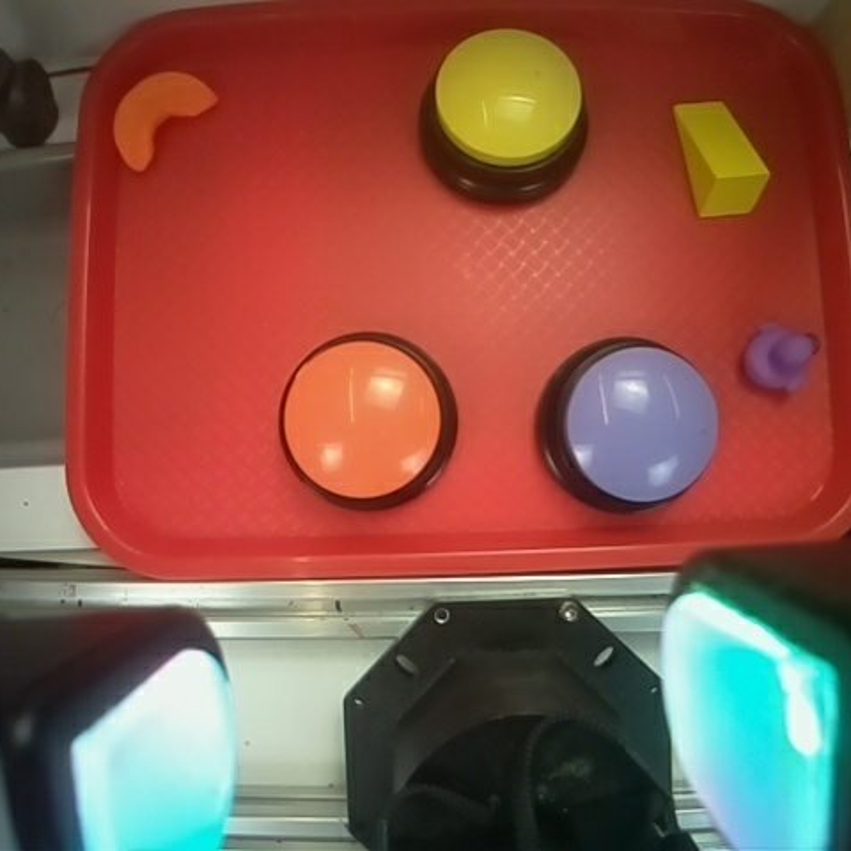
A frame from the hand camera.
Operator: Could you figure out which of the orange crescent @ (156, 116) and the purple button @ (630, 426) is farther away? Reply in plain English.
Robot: The orange crescent is the farther one.
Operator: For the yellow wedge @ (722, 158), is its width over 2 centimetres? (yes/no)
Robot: yes
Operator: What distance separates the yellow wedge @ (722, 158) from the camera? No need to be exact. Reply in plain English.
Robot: 29 centimetres or so.
